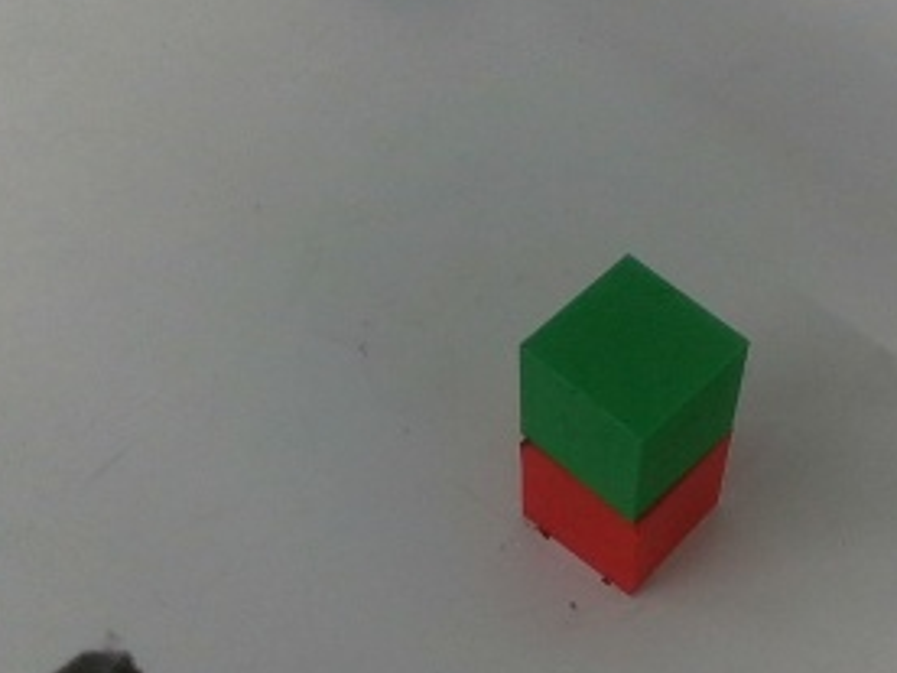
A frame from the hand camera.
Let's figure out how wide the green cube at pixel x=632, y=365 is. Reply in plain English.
The physical width of the green cube at pixel x=632, y=365 comes out to 6.6 cm.
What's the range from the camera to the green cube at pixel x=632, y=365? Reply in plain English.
The estimated depth of the green cube at pixel x=632, y=365 from the camera is 42.6 cm.
